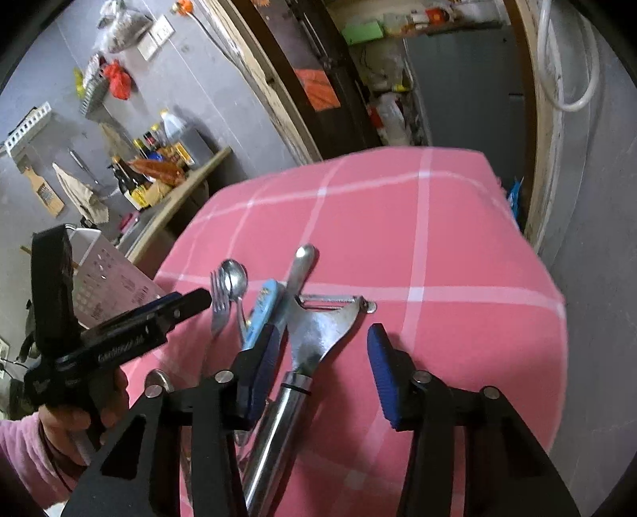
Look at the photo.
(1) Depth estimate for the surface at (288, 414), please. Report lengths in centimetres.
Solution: about 10.8 centimeters
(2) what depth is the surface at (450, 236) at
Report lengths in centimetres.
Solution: about 13.7 centimeters
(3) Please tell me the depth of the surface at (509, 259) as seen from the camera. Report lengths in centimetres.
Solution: about 11.0 centimeters
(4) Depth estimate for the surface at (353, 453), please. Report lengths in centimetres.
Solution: about 9.1 centimeters
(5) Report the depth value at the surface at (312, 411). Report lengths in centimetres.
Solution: about 11.7 centimeters
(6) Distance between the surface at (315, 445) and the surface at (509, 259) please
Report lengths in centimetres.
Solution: about 14.7 centimeters
